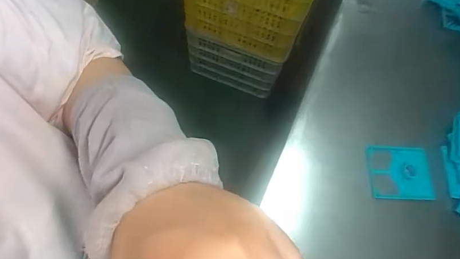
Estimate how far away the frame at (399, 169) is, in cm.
61.9
